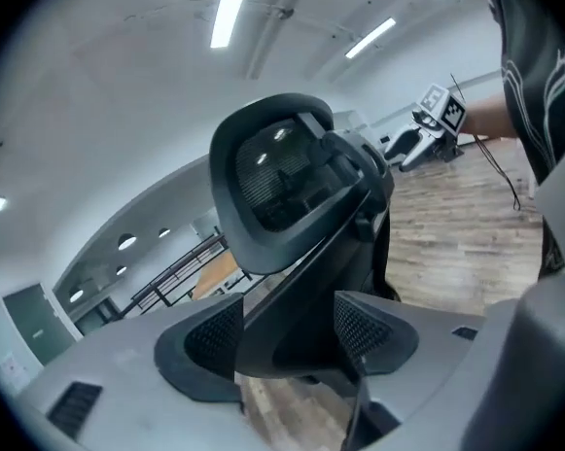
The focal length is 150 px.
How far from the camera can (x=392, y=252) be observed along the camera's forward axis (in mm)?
1313

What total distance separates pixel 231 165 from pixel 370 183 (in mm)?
166

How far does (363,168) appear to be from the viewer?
151mm

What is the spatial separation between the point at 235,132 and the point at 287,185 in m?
0.091

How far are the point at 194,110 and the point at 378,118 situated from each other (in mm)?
4406

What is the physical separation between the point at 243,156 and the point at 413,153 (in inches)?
12.69

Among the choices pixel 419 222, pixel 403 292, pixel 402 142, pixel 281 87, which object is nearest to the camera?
pixel 402 142

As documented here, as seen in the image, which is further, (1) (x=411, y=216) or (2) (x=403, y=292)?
(1) (x=411, y=216)

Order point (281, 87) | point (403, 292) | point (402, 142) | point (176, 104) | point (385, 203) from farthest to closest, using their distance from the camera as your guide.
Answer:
1. point (281, 87)
2. point (176, 104)
3. point (403, 292)
4. point (402, 142)
5. point (385, 203)

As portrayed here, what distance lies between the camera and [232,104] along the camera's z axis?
2.131 metres

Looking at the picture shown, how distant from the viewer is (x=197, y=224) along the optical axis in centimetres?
695.7

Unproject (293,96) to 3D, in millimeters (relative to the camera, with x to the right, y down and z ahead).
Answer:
(13, -175, 159)

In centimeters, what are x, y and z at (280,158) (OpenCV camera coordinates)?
(-0.3, -8.9, 18.4)

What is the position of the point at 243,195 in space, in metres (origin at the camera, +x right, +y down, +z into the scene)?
(-0.047, -0.036, 0.173)

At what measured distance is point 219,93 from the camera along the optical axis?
200.9 centimetres

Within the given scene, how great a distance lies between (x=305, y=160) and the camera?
196 mm

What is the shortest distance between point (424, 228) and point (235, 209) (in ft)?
6.357

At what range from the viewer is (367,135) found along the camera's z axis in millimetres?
3588

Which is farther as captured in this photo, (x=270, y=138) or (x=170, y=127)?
(x=170, y=127)

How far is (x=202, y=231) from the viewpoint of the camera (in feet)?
23.041

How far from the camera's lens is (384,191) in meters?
0.151

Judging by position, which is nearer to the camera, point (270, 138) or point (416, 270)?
point (270, 138)

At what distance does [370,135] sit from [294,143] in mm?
4939
